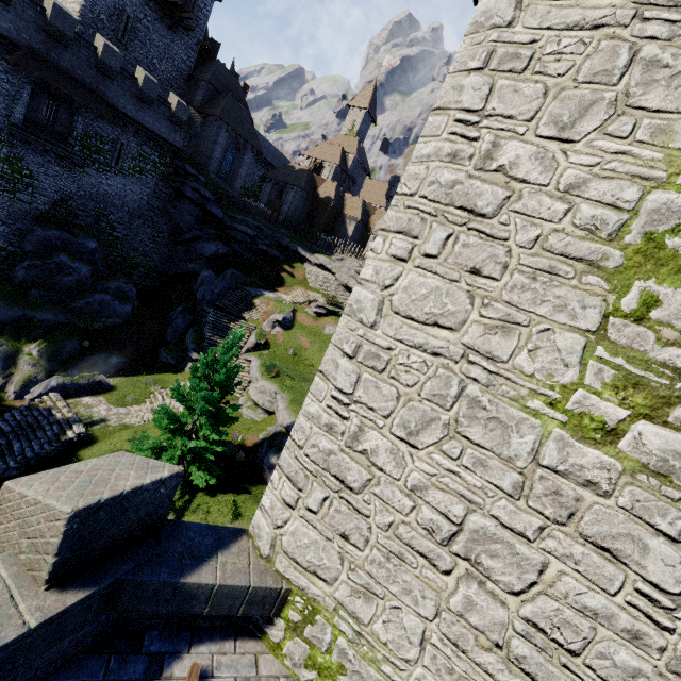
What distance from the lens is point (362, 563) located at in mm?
4246

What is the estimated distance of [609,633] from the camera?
321 cm

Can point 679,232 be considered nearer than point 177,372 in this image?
Yes

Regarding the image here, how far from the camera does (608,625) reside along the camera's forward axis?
321 cm

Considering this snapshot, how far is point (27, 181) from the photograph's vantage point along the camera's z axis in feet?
79.7

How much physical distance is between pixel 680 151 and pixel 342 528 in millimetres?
5305

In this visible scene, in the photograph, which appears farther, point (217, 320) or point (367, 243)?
point (367, 243)

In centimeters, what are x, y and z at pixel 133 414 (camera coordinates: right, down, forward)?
(-1247, 446, 2052)

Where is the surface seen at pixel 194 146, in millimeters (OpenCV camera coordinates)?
(-15026, -19943, 34969)

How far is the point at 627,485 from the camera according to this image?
318 cm

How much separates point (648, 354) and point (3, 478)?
75.7 feet

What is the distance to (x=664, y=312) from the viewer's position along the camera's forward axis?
3.11 metres

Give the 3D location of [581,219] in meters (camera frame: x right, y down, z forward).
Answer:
(2.41, -1.21, 3.40)

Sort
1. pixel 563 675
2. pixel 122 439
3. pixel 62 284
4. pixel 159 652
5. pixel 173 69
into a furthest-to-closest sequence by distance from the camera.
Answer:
pixel 173 69 > pixel 62 284 > pixel 122 439 > pixel 159 652 > pixel 563 675

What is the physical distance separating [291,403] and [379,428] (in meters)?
14.9

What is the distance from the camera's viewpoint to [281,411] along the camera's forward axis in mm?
18344

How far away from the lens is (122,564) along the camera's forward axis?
4008 mm

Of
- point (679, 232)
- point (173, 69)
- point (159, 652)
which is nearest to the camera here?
point (679, 232)

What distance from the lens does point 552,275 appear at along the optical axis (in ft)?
11.4

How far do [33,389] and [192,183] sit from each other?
23.0m

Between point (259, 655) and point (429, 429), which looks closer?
point (429, 429)

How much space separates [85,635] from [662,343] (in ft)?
22.1

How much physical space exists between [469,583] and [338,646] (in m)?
2.00
